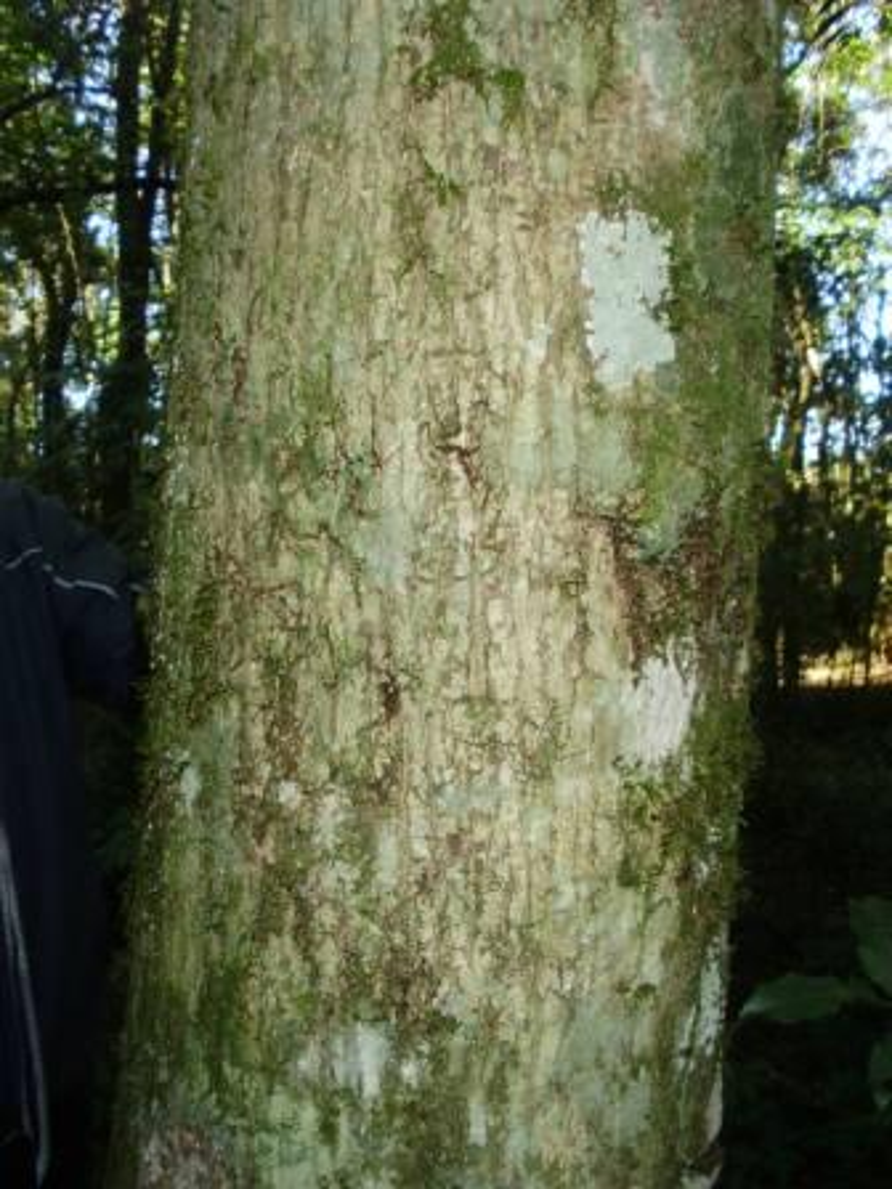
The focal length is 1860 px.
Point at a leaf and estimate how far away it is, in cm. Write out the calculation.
Pixel: (797, 999)
Edge pixels: (742, 1009), (848, 993)
Apparent span = √((848 − 742)² + (1009 − 993)²) = 107 px
Physical span ≈ 10.0 cm
Depth = focal length × physical span ÷ apparent span = 1860 × 10.0 ÷ 107 = 173.8 cm
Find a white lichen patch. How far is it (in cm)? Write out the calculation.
Pixel: (625, 295)
Edge pixels: (619, 218), (630, 383)
Apparent span = √((630 − 619)² + (383 − 218)²) = 165 px
Physical span ≈ 11.9 cm
Depth = focal length × physical span ÷ apparent span = 1860 × 11.9 ÷ 165 = 134.1 cm
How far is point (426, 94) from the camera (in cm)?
133.5
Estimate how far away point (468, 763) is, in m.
1.34
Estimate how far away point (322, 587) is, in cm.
135.9
